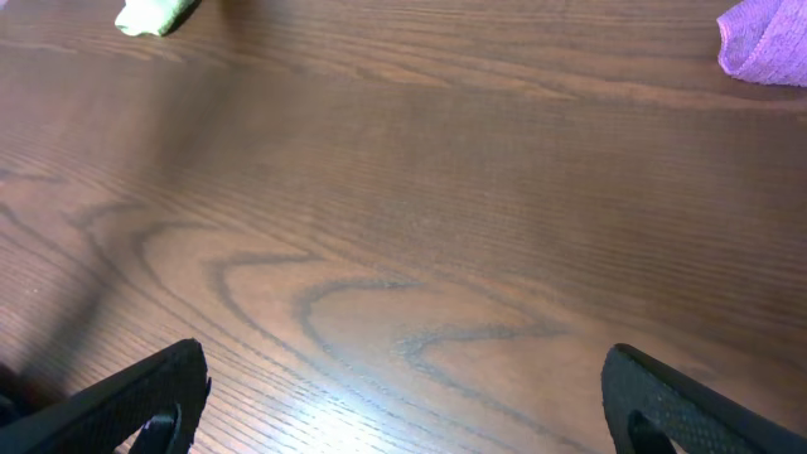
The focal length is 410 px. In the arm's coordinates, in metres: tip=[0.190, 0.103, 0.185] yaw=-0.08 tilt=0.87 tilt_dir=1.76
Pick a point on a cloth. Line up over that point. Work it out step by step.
Cloth: at (763, 25)
Going straight down, the gripper lands at: (489, 390)
Gap right in the picture ≈ 0.200 m
Gap up in the picture ≈ 0.226 m
Picture right, in the arm's axes = (cos(yaw), sin(yaw)) = (cos(-0.08), sin(-0.08)) = (0.997, -0.080)
Picture up, in the arm's axes = (-sin(yaw), cos(yaw)) = (0.080, 0.997)
Move = gap right × picture right + gap up × picture up = 0.200 × (0.997, -0.080) + 0.226 × (0.080, 0.997) = (0.217, 0.209) m
New position = tip + move = (0.190, 0.103) + (0.217, 0.209) = (0.407, 0.312) m
Distance to move = √(0.217² + 0.209²) = 0.301 m
Lined up to begin with (within 0.02 m)? 0.301 ≥ 0.02, so no
